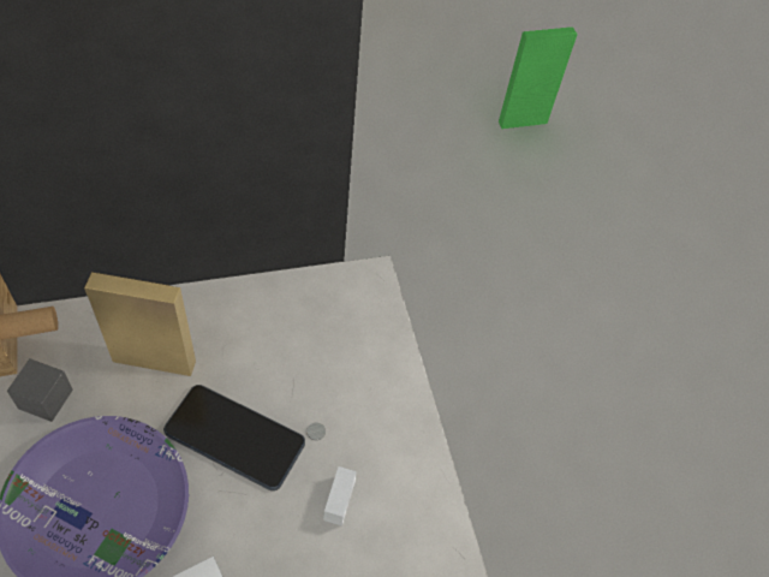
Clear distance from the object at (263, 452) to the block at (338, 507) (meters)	0.049
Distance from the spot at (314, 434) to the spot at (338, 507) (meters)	0.103
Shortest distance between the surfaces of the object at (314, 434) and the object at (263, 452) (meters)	0.006
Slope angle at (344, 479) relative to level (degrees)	0
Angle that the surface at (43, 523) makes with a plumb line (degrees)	90
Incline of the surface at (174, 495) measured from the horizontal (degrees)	27
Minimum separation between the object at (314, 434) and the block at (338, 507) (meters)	0.048
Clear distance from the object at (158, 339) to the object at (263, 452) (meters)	0.016
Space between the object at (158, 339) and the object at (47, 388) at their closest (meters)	0.055
